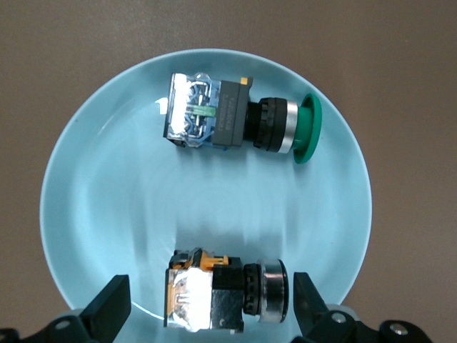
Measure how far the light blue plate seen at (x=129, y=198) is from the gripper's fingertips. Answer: 69 millimeters.
